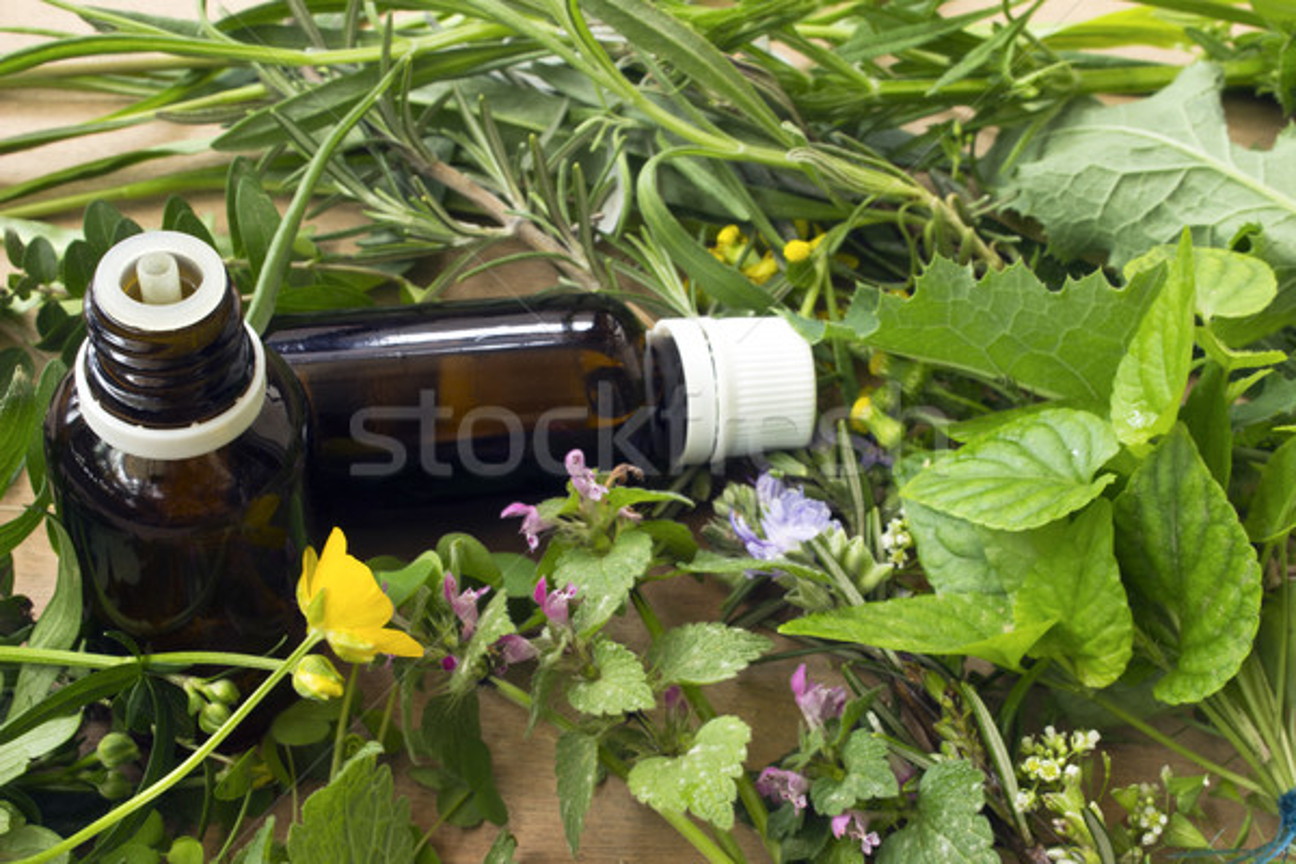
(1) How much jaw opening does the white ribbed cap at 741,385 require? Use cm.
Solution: 2.3
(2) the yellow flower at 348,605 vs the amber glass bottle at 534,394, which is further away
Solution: amber glass bottle
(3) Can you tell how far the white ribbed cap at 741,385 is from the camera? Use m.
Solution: 0.275
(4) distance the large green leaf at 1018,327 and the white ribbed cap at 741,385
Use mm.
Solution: 41
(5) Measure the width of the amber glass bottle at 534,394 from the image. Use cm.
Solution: 2.7
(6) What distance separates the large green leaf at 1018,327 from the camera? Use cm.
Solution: 26.3
